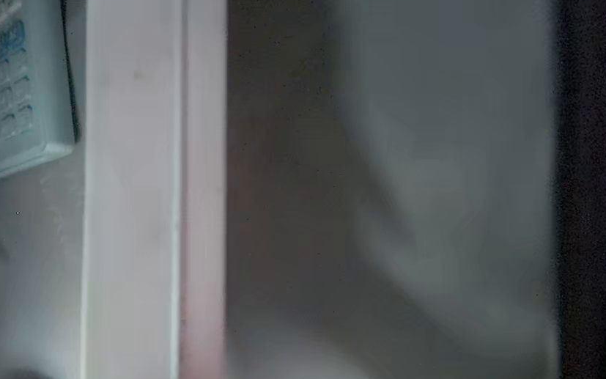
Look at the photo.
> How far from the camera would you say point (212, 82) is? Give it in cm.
Looks like 7.4 centimetres.
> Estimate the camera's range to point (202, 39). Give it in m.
0.073 metres or so.
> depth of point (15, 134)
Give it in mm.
Maybe 131 millimetres.
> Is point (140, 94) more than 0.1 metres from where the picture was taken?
No
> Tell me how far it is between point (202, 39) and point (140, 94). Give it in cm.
1.2 centimetres or so.
